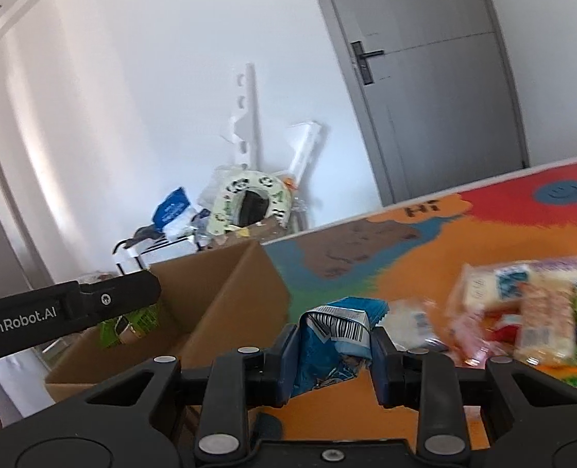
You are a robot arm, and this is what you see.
How much distance separates the camera from the blue snack packet at (334, 340), in centimeters? A rough figure will do. Digits only.
13
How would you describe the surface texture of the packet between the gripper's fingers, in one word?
Crinkled
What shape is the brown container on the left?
It is boxy, with straight sides and an open front.
Q: distance between the blue snack packet at (334, 340) and pixel (209, 258), in centimeters? A rough figure will do. Digits only.
28
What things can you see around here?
There is a brown open box, a black gripper, several shiny packets, a colourful tabletop and a grey door.
is pixel (209, 258) closer than 78 centimeters to the camera
Write 1 for yes and 0 for no.
1
How far is it from pixel (120, 140) over to pixel (572, 164), in centimeters? A rough figure will do. Digits only.
223
